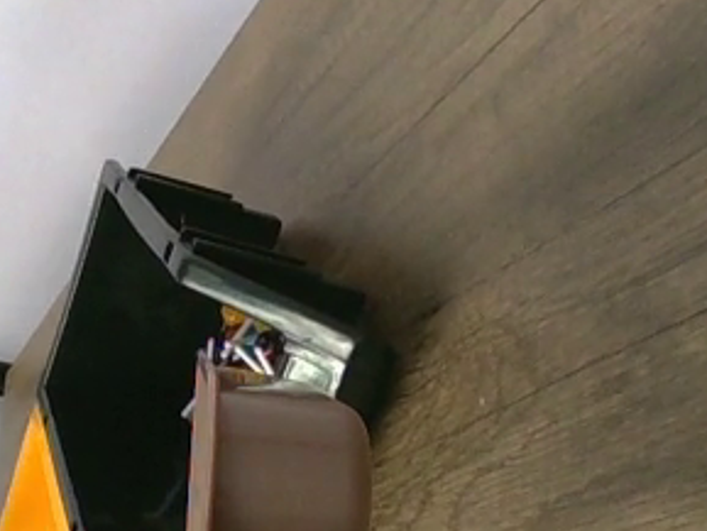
For this image, determine the depth of point column 625, row 458. Tell me briefly.
Answer:
It's 234 mm away.
From the camera's point of view, is point column 387, row 500 or point column 179, row 128 farther away? Tell me briefly.
Answer:
Point column 179, row 128 is farther.
What's the distance to point column 407, row 167 from the camera position? Tell me briefly.
Answer:
About 355 mm.
